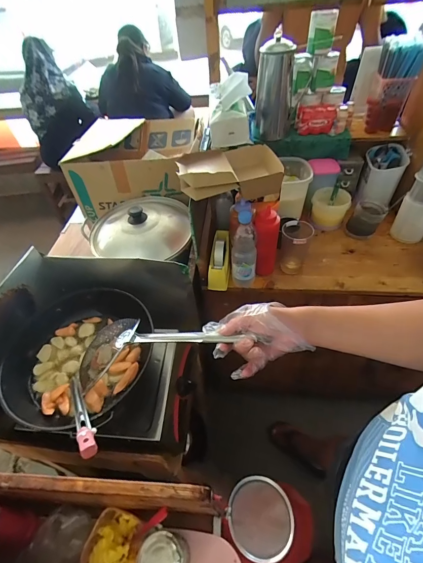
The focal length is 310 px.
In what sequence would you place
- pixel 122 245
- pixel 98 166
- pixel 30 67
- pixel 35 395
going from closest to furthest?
1. pixel 35 395
2. pixel 122 245
3. pixel 98 166
4. pixel 30 67

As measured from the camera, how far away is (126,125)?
1.18 metres

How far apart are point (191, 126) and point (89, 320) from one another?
84.7cm

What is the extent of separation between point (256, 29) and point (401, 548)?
2.18m

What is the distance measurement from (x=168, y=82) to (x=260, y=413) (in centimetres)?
214.8

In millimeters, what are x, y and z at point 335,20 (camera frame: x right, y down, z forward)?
(361, -765, 898)

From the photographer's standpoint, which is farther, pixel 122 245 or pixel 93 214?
pixel 93 214

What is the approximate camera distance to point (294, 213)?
990mm

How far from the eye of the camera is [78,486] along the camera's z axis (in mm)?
423

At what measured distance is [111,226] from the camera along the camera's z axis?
0.92 m

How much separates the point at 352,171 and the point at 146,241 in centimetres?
73.7

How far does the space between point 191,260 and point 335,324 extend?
20.09 inches

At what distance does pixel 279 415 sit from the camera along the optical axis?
4.573ft

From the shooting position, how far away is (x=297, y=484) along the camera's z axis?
118.9 centimetres

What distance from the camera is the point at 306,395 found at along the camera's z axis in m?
1.37

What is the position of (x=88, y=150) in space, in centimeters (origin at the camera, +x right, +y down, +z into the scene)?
(-44.3, -47.0, 107.9)

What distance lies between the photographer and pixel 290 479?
1.21 meters

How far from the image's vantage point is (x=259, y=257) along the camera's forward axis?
1013mm

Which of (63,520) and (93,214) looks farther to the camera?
(93,214)

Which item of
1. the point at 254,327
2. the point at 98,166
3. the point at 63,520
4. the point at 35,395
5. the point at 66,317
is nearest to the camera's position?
the point at 254,327

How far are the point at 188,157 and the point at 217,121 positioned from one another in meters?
0.12

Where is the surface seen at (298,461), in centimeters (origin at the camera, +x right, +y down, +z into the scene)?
(35.4, 74.0, 127.2)

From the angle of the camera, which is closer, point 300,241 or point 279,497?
point 279,497
